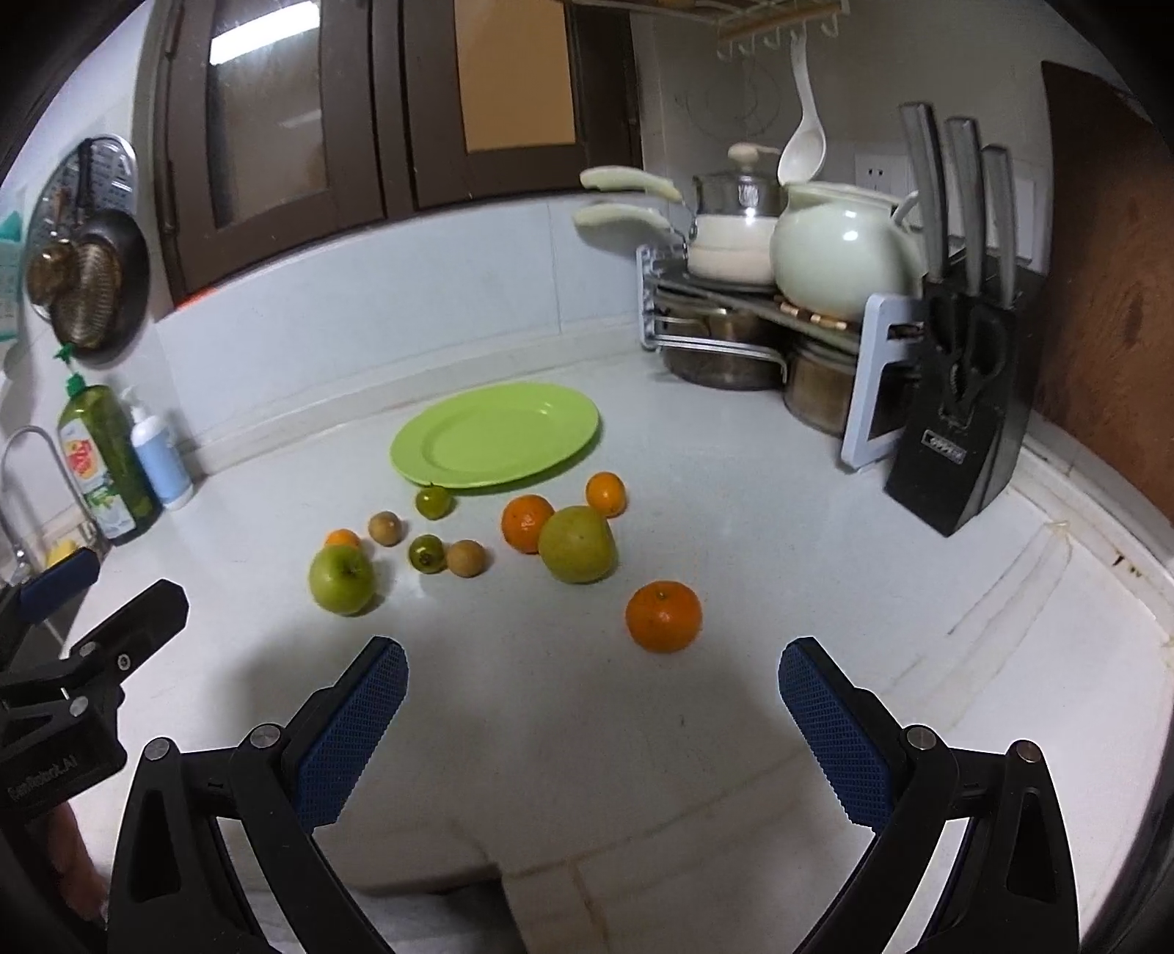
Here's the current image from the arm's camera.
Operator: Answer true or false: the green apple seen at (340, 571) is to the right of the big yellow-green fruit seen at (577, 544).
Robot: false
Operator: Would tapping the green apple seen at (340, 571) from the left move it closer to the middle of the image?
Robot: yes
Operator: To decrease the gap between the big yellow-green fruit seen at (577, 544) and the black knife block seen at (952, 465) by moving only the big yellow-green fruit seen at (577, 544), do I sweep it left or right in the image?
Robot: right
